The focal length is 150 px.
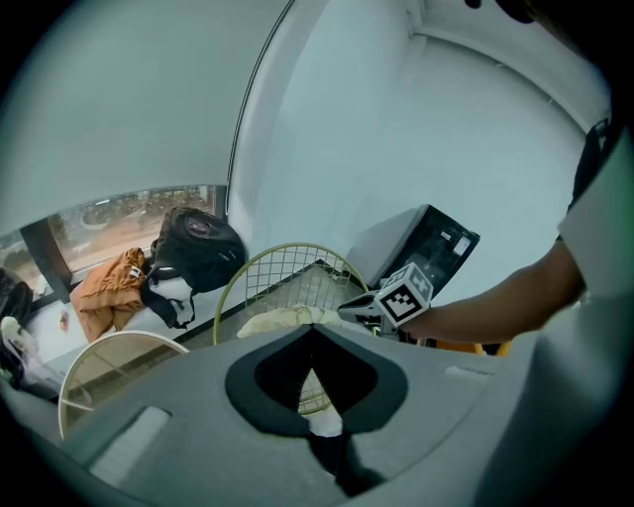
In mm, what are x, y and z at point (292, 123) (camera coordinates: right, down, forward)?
(-80, -493, 468)

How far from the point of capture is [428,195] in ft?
3.392

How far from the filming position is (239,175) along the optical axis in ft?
1.954

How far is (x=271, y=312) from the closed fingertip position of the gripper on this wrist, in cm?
41.4

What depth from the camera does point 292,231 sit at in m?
0.905

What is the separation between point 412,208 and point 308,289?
1174mm

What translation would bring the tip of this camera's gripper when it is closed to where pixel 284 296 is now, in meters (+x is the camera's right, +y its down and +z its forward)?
(-0.246, 0.317, 1.079)

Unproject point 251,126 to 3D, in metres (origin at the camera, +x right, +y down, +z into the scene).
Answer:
(-0.256, -0.515, 0.481)

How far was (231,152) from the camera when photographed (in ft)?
1.766

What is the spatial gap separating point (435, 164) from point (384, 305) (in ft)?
4.534

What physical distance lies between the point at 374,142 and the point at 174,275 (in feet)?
5.549

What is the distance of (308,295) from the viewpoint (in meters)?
1.286

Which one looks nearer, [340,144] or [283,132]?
[283,132]

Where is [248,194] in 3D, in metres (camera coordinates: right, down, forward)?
(-0.282, -0.246, 0.593)

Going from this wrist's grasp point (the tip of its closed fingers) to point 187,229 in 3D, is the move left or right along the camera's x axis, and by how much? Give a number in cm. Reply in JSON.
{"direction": "left", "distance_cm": 47.2}

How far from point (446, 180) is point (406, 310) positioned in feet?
4.457

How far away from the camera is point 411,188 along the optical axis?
1.090 m

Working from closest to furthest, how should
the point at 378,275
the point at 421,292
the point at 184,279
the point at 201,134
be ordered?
1. the point at 421,292
2. the point at 201,134
3. the point at 184,279
4. the point at 378,275

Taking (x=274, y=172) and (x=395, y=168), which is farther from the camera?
(x=395, y=168)

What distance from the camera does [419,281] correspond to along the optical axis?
21.7cm

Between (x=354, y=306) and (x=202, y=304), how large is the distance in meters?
0.708

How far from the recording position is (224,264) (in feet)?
1.783

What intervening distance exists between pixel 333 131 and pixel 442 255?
0.968 m

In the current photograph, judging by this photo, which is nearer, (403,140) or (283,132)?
(283,132)

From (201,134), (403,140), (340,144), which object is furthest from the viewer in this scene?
(403,140)

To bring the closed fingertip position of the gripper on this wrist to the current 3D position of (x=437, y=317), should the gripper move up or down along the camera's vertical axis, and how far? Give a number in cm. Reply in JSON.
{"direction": "down", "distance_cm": 6.1}

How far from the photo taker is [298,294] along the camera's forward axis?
1.259 meters
